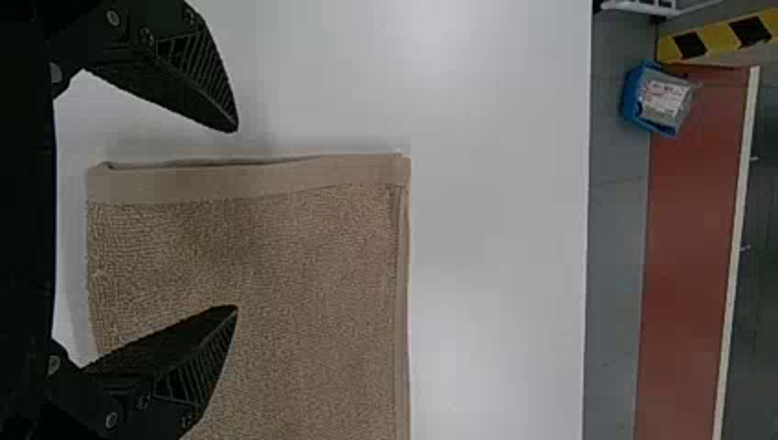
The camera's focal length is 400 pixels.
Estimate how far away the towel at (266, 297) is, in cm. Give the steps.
Physical size ≈ 16.6 cm
Opposite edges: (90, 297), (406, 297)
Size in the image = 406 - 90 = 316 px
Depth = focal length * physical size / size in the image = 400 * 16.6 / 316 = 21.0 cm
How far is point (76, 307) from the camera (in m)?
0.18
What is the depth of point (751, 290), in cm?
237.2
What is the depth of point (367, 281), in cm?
24.3
